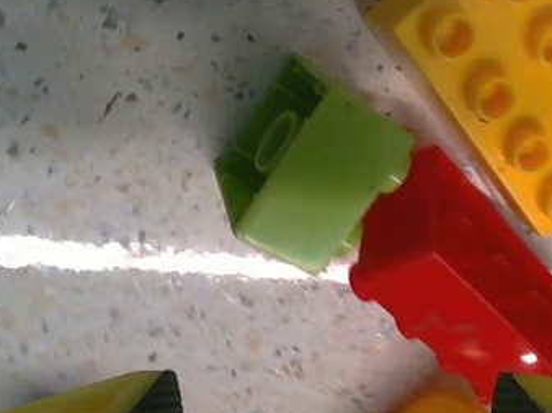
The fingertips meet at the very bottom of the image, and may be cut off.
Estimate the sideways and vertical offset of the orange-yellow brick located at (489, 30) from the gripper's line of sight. 0.029 m to the right and 0.042 m up should do it.
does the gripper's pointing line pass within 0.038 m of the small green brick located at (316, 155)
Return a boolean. true
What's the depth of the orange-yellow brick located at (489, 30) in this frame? Somewhere near 0.122 m.
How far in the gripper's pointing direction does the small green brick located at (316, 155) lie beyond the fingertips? Something like 0.031 m.
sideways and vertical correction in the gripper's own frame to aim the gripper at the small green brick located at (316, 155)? The in-plane displacement from the gripper axis to the small green brick located at (316, 155) amounts to 0.004 m to the left and 0.026 m up.
